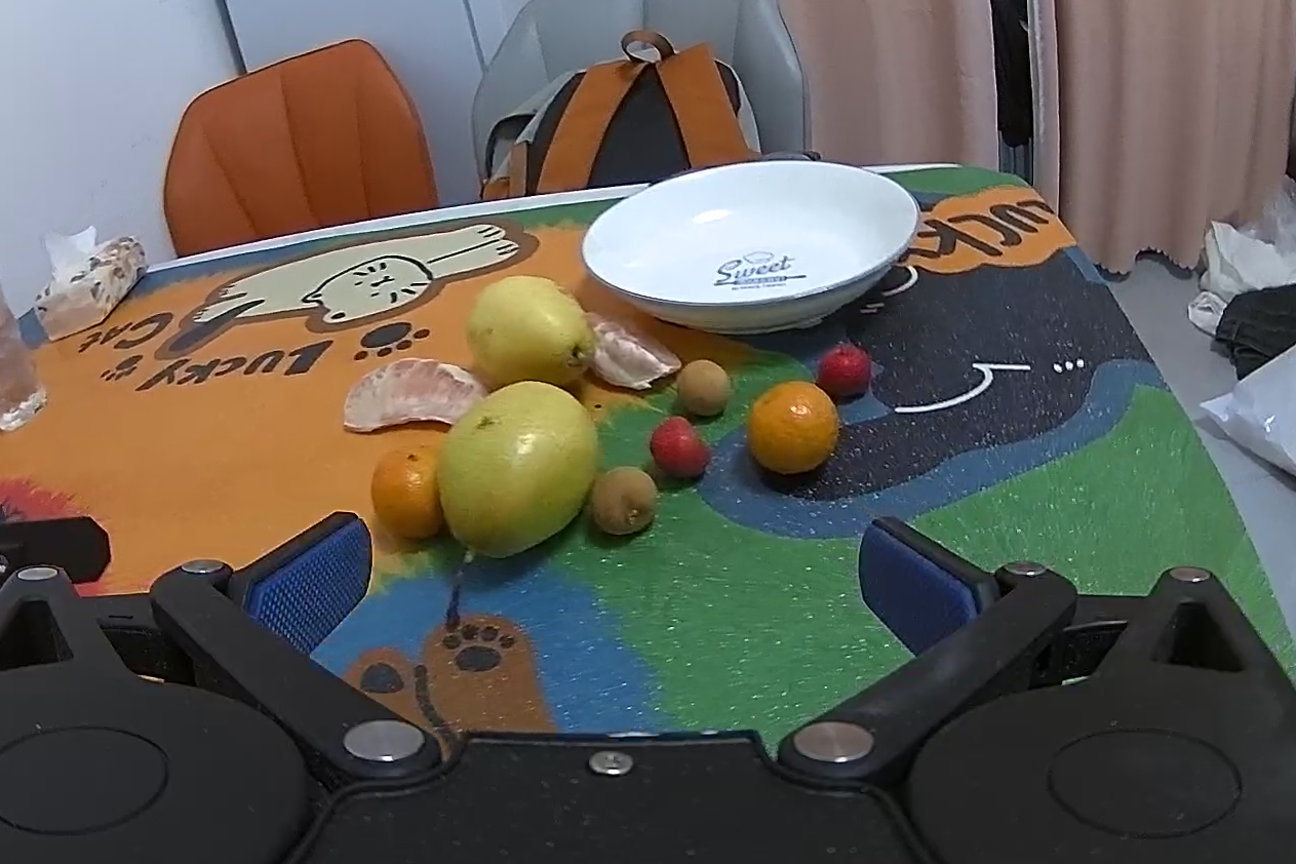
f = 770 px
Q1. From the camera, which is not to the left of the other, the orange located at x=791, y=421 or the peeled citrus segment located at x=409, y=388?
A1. the orange

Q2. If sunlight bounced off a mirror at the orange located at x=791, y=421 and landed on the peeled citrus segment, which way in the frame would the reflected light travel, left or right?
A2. left

